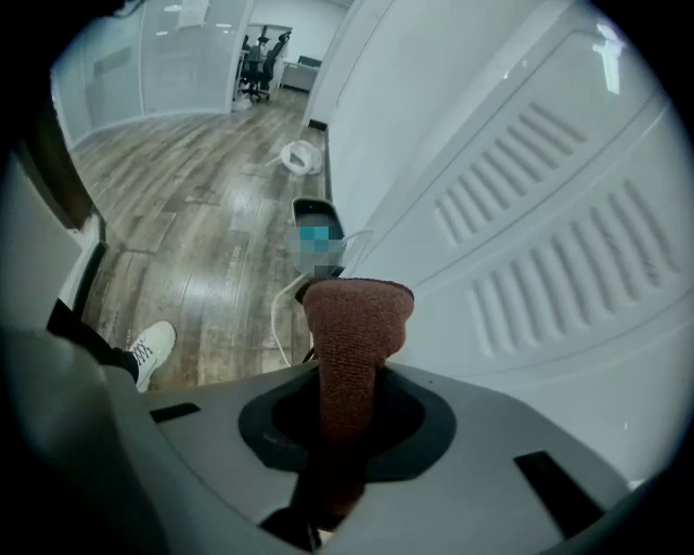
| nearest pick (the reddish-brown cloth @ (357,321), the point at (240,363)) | reddish-brown cloth @ (357,321) |
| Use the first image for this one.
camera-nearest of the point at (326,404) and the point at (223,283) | point at (326,404) |
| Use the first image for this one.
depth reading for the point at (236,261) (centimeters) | 55 |
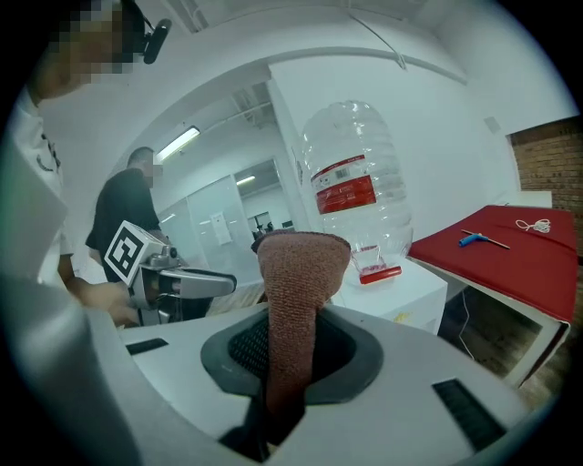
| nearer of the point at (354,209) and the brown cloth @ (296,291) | brown cloth @ (296,291) |
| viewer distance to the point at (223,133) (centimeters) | 233 |
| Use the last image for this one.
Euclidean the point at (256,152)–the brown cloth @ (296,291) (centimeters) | 296 |
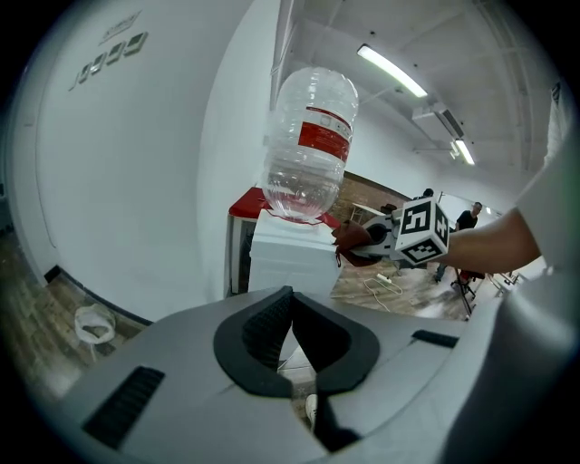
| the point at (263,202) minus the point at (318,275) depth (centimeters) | 69 |
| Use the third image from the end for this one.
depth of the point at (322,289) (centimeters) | 10 |
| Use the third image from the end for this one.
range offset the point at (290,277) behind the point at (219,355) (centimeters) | 22 |
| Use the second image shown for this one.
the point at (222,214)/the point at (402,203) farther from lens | point at (222,214) |
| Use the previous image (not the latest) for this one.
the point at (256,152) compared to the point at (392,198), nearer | point at (392,198) |
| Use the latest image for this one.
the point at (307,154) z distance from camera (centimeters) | 29 |
